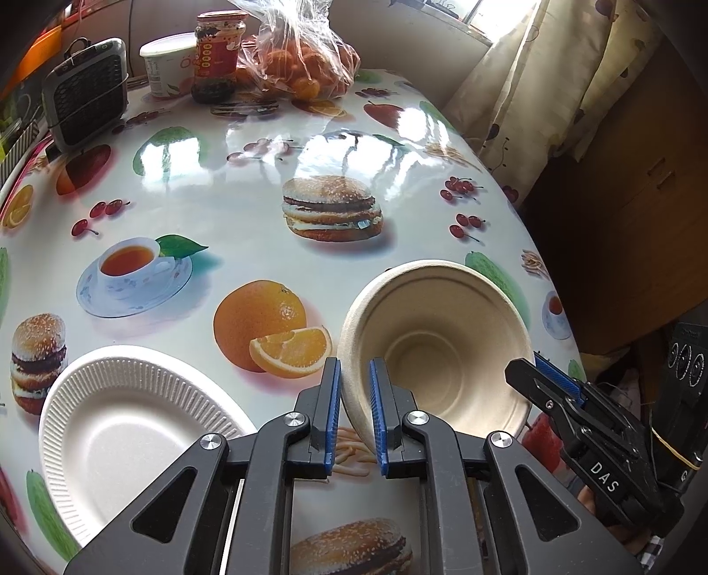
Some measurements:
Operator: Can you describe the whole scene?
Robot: Black gripper jaws with blue inner edges reach over a table whose shiny cover is printed with burgers, fruit and cups of tea. A white plate and a tan bowl sit close to the gripper, while a jar, a tub and a filled clear bag stand at the far end. A pale curtain hangs by a window on the right.
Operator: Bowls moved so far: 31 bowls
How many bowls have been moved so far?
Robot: 31 bowls
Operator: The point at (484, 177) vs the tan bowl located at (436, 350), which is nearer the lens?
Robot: The tan bowl located at (436, 350)
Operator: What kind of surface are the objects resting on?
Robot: A table with a glossy food-print cover
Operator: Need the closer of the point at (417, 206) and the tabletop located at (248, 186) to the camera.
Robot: The tabletop located at (248, 186)
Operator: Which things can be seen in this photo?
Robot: A tan bowl, a white plate, a jar, a white tub, a clear bag of orange-coloured round items, a dark boxy object, a curtain and black gripper arms are in view.
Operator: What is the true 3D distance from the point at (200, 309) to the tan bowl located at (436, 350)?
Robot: 6.5 in
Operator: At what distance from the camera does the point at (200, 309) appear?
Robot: 6.5 in
